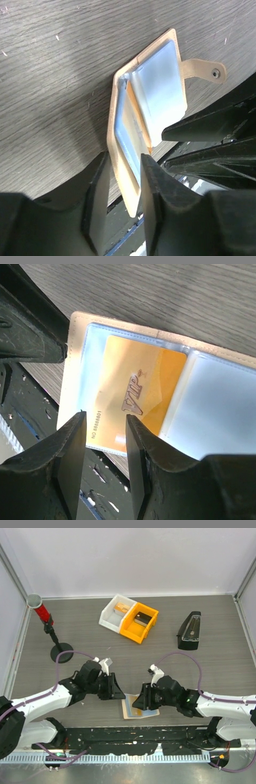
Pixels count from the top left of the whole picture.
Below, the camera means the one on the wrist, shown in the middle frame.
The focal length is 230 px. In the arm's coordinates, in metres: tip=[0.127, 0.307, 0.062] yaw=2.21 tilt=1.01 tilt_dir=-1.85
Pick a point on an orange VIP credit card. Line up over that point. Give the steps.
Orange VIP credit card: pixel (132, 389)
Spot straight below the gripper: (146, 408)
Error right in the image: about 0.001 m
Error up in the image: about 0.017 m
Image right, in the arm's axes = (cos(yaw), sin(yaw)) = (cos(2.21), sin(2.21)) = (-0.597, 0.803)
Image up, in the arm's axes = (-sin(yaw), cos(yaw)) = (-0.803, -0.597)
Move = error right * image right + error up * image up = 0.001 * (-0.597, 0.803) + 0.017 * (-0.803, -0.597) = (-0.014, -0.009) m
Target = tip + move = (0.127, 0.307) + (-0.014, -0.009) = (0.113, 0.298) m
Distance to move = sqrt((-0.014)^2 + (-0.009)^2) = 0.017 m
Lined up before moving (within 0.02 m)? 0.017 < 0.02, so yes
